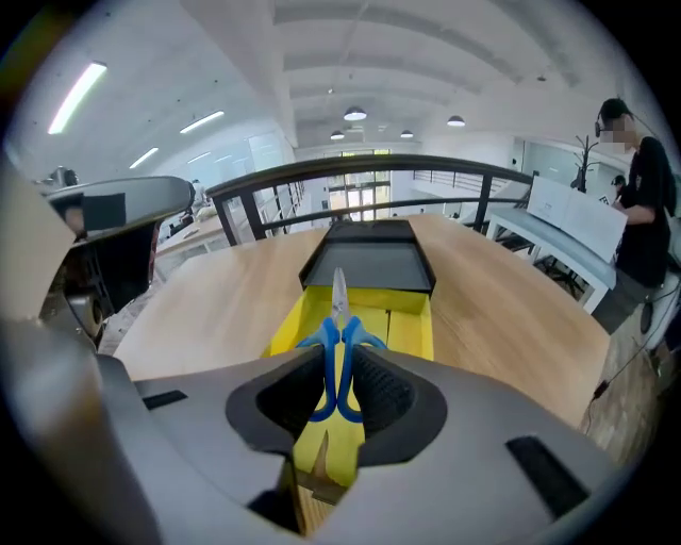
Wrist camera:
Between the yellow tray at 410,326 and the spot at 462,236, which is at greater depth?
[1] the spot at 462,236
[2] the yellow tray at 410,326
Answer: 1
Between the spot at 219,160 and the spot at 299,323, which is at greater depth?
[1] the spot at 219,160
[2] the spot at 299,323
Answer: 1
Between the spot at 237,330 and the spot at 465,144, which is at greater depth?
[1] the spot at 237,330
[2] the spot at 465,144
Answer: 2
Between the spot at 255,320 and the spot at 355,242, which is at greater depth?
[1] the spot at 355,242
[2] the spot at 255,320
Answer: 1
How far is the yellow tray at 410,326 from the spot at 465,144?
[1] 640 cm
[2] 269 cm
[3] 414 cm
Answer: 1
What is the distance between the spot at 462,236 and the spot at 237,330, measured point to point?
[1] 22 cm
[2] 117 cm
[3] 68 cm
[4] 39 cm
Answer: 3
